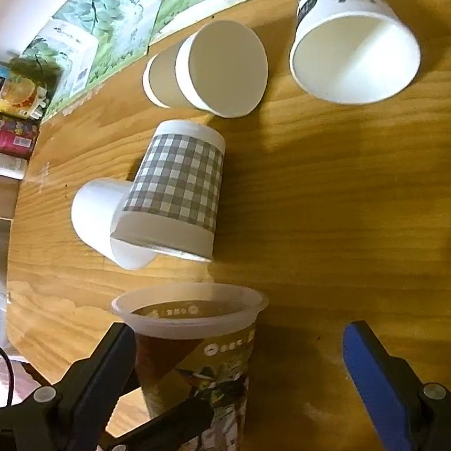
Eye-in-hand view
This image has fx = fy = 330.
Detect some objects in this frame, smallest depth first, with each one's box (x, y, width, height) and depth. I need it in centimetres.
1. gray checkered paper cup: [111, 120, 114, 141]; 18.6 cm
2. white paper cup: [143, 20, 125, 98]; 19.2 cm
3. white paper cup: [71, 179, 85, 91]; 23.9 cm

